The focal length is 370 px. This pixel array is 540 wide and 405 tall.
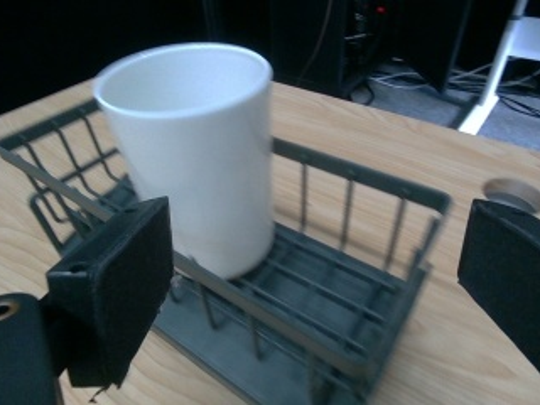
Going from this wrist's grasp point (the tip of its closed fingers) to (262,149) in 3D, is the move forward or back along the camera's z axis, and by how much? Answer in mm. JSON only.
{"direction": "forward", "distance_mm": 47}

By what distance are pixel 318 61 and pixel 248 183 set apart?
1.510 metres

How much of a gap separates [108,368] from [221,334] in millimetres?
147

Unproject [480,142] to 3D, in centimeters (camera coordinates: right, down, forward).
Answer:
(21.8, -6.2, 37.3)

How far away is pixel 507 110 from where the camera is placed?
5.418 feet

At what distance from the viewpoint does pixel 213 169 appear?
14.6 cm

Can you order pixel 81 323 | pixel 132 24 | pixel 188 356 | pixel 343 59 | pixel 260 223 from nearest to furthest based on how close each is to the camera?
pixel 81 323
pixel 260 223
pixel 188 356
pixel 132 24
pixel 343 59

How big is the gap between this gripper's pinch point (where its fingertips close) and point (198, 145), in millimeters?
54

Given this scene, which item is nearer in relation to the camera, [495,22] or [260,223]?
[260,223]

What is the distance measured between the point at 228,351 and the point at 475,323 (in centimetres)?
15.1

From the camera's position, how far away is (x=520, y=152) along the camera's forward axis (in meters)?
0.356

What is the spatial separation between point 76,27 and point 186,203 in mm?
1102

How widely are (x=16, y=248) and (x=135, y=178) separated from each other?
7.77 inches

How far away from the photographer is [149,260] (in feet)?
0.262

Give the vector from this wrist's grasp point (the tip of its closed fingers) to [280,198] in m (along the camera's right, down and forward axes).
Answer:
(-0.002, -0.010, 0.208)

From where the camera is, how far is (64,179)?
0.820 ft

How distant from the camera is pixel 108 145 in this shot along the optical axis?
0.399 metres

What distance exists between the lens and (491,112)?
165.0cm

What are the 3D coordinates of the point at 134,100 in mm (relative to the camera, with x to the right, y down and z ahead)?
(-63, -47, 171)

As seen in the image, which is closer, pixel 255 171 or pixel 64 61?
pixel 255 171

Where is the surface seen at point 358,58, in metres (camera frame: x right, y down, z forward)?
(0.435, -0.708, 1.783)

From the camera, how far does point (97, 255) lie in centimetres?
6.6

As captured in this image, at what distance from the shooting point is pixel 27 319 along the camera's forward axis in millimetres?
57

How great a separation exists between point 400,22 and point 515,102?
0.714 meters

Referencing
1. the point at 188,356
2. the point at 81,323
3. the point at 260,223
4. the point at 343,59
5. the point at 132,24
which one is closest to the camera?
the point at 81,323

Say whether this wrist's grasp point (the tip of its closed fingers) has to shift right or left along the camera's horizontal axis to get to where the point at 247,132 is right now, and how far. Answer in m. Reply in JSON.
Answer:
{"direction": "left", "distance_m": 0.021}
